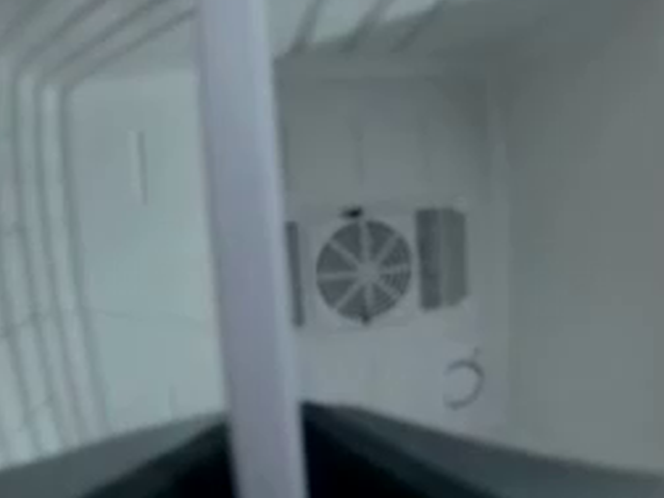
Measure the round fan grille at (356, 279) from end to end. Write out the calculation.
Physical size ≈ 7.9 cm
Endpoints: (337, 309), (391, 228)
Size in pixels = sqrt((391 - 337)^2 + (309 - 228)^2) = 97 px
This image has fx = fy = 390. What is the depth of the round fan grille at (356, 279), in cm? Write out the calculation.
Distance from the camera = focal length * physical size / size in pixels = 390 * 7.9 / 97 = 31.8 cm
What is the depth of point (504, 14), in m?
0.22
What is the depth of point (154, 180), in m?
0.30
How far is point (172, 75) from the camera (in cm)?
29.6
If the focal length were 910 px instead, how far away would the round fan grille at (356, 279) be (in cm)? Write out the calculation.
Distance from the camera = focal length * physical size / size in pixels = 910 * 7.9 / 97 = 74.1 cm
